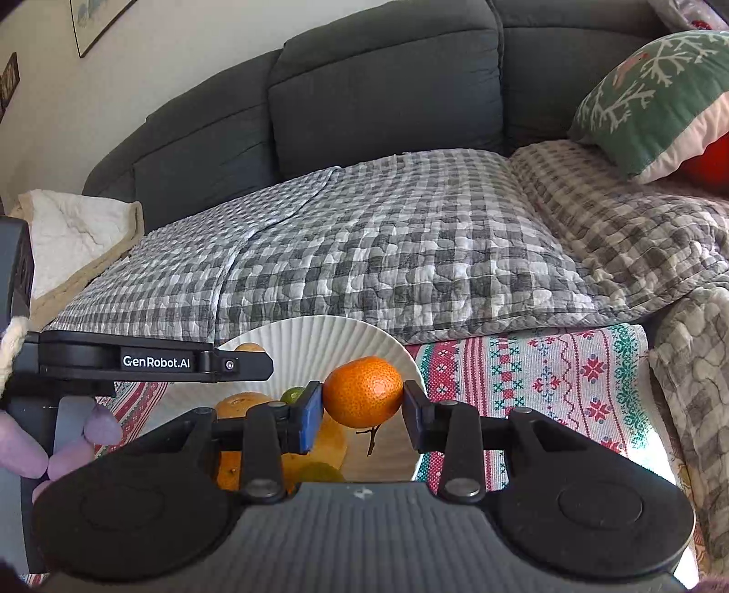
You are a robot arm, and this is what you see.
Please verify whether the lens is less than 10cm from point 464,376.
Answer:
nope
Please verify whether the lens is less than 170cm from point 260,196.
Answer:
yep
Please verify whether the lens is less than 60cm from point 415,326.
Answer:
yep
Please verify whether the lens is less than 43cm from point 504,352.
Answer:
yep
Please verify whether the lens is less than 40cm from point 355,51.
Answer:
nope
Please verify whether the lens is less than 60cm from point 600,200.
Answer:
yep
